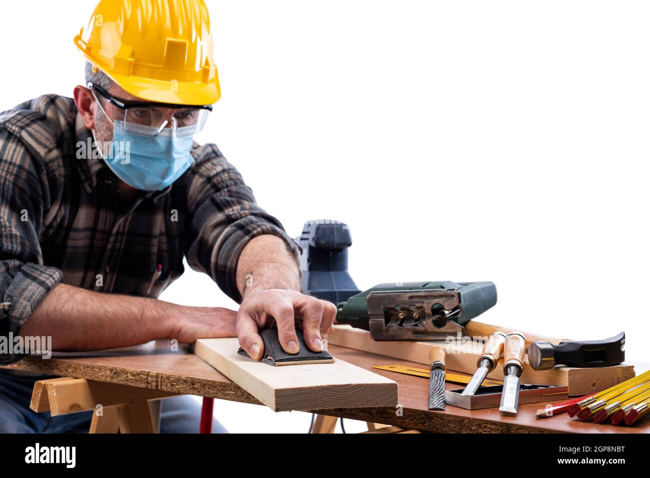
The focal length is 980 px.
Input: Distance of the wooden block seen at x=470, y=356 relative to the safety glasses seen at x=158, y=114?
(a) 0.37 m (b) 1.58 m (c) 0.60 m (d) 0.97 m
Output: (c)
